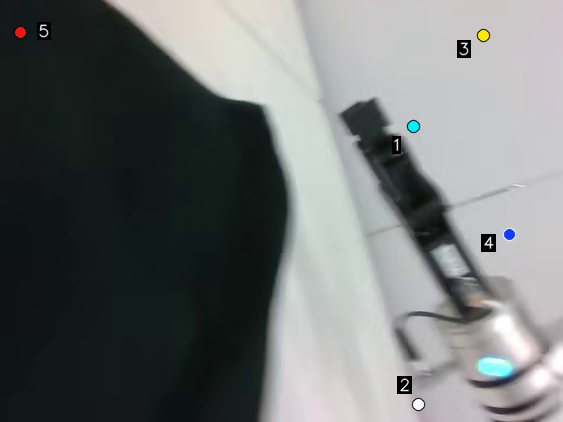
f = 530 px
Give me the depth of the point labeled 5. 20.2 cm
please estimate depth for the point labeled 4 65.5 cm
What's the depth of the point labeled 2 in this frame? 63.3 cm
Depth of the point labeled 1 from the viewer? 69.7 cm
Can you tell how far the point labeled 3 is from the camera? 66.6 cm
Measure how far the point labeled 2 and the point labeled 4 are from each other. 23.2 cm
